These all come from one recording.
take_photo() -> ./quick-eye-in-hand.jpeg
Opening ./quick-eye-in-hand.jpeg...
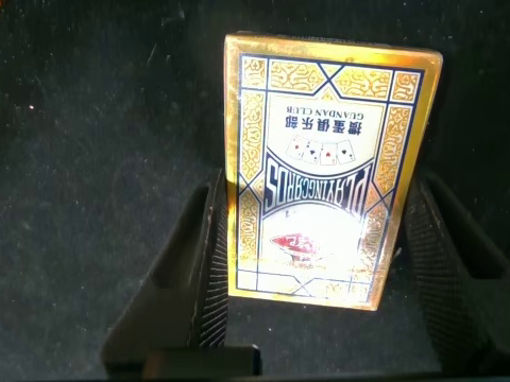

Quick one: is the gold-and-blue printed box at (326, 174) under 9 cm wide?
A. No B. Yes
B

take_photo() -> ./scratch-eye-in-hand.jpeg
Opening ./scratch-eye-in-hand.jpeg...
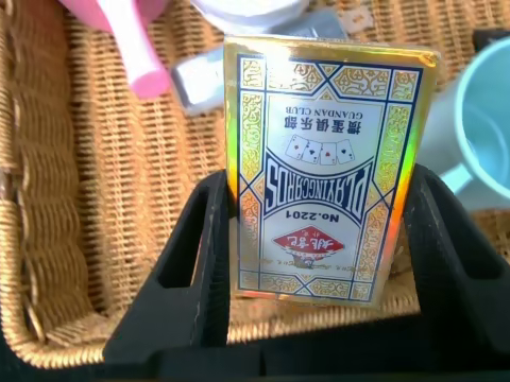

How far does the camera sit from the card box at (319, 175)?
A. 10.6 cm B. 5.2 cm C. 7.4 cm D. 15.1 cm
A

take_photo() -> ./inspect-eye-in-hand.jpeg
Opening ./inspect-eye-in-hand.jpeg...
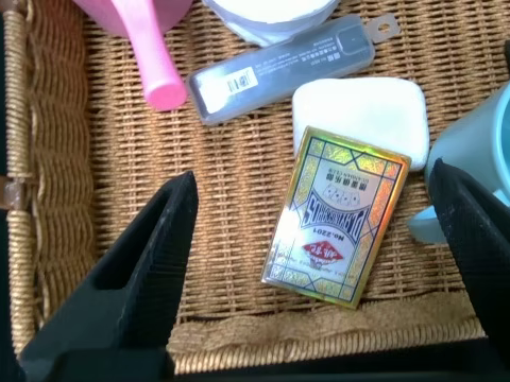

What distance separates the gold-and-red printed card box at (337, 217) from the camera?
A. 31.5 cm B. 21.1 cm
B

